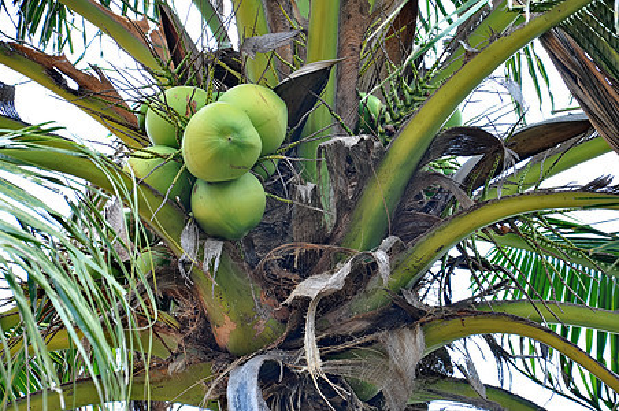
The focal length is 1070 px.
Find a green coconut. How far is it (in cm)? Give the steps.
Location: (219, 143)
Edge pixels: (197, 177), (241, 110)
Apparent size = sqrt((241 - 197)^2 + (177 - 110)^2) = 80 px
True size ≈ 19.3 cm
Depth = focal length * true size / apparent size = 1070 * 19.3 / 80 = 258.1 cm
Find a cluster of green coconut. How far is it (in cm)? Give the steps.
Location: (212, 152)
Edge pixels: (207, 233), (218, 95)
Apparent size = sqrt((218 - 207)^2 + (233 - 95)^2) = 138 px
True size ≈ 34.9 cm
Depth = focal length * true size / apparent size = 1070 * 34.9 / 138 = 270.6 cm
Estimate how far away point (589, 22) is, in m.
2.621
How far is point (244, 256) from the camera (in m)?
2.895
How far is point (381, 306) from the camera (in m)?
2.919
